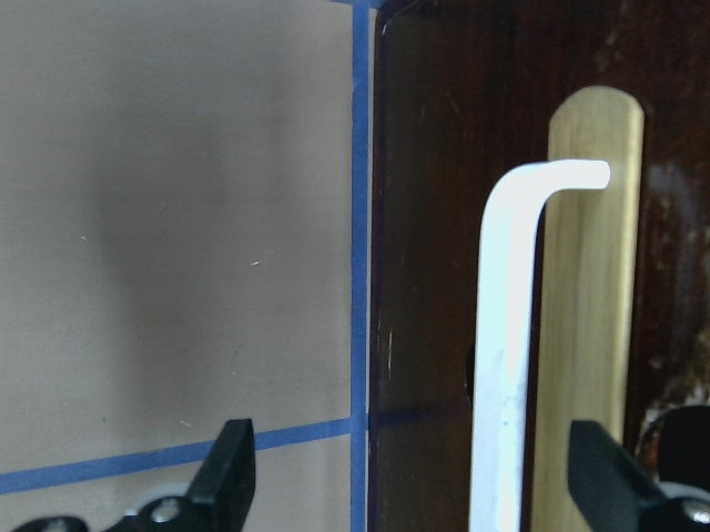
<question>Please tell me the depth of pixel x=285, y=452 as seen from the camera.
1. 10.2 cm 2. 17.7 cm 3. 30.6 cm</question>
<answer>3.</answer>
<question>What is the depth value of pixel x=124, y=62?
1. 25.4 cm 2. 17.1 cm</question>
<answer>1.</answer>
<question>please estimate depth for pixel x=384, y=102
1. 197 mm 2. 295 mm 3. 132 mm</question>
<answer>2.</answer>
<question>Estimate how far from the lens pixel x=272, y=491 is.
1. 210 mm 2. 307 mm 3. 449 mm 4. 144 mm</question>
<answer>2.</answer>
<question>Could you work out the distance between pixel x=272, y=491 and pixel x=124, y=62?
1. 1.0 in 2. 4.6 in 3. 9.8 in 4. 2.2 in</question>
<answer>3.</answer>
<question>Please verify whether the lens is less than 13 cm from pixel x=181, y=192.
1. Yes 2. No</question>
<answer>2.</answer>
